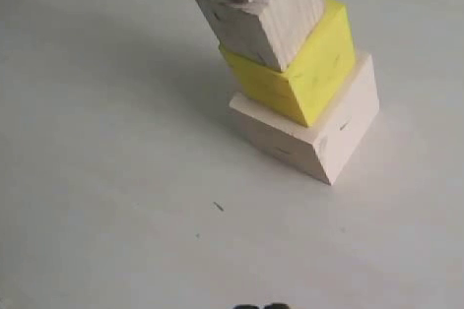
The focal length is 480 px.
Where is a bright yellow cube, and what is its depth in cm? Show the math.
Pixel: (298, 92)
Opposite edges: (246, 94), (353, 46)
Apparent size = sqrt((353 - 246)**2 + (94 - 46)**2) = 117 px
Real size ~ 8.2 cm
Depth = focal length * real size / apparent size = 480 * 8.2 / 117 = 33.6 cm
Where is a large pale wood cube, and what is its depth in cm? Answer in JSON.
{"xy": [319, 151], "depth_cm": 36.0}
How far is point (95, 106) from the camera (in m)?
0.539
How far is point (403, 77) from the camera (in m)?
0.430
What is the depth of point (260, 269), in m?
0.415
